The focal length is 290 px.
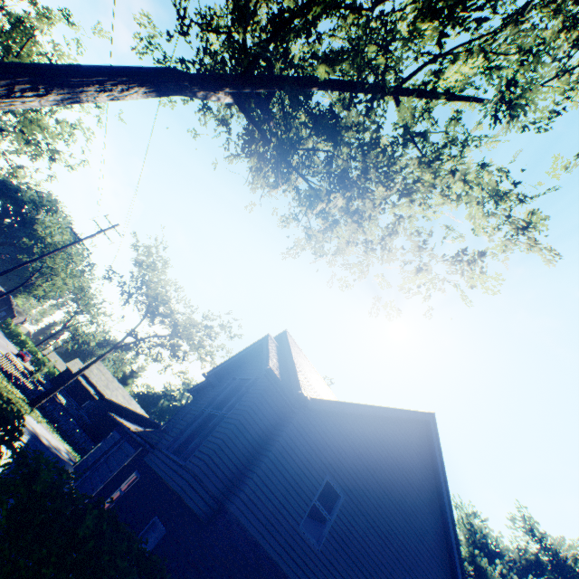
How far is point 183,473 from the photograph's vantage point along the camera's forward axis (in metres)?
7.69

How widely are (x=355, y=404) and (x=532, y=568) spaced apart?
138ft

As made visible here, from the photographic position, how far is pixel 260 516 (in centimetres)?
758

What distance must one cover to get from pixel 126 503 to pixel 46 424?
19.4 m

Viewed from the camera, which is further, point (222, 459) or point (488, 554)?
point (488, 554)

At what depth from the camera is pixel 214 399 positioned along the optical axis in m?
11.4

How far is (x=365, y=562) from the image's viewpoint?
909 cm

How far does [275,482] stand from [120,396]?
113 feet

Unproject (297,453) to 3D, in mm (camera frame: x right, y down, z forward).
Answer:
(230, 4914, 8664)

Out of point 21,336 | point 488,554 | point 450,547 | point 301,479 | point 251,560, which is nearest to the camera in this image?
point 251,560

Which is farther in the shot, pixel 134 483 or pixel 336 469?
pixel 134 483

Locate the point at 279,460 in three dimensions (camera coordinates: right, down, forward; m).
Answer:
(-0.30, 4.87, 8.27)

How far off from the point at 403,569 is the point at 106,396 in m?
32.5

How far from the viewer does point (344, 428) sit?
9961 mm

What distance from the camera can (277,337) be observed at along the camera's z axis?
15719mm

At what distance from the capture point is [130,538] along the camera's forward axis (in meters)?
4.14

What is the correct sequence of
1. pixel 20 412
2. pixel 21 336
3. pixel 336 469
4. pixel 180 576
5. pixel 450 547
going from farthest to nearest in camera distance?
pixel 21 336, pixel 450 547, pixel 336 469, pixel 180 576, pixel 20 412

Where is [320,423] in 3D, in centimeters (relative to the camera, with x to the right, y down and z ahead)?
(102, 438, 944)

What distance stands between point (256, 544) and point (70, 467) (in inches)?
730

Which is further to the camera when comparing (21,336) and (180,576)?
(21,336)

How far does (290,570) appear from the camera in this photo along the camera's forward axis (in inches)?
303

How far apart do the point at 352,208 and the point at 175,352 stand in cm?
2425

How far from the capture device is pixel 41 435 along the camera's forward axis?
1897 cm
